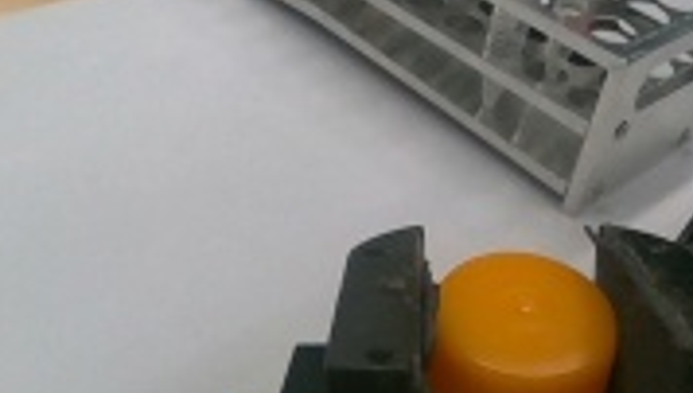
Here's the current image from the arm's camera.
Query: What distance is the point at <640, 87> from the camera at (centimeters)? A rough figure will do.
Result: 32 centimeters.
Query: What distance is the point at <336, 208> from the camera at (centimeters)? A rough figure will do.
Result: 34 centimeters.
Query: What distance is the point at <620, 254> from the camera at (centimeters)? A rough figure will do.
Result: 11 centimeters.
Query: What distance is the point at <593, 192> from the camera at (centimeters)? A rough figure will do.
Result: 34 centimeters.
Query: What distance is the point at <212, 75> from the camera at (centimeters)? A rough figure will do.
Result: 40 centimeters.
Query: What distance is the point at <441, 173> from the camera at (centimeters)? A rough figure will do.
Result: 36 centimeters.
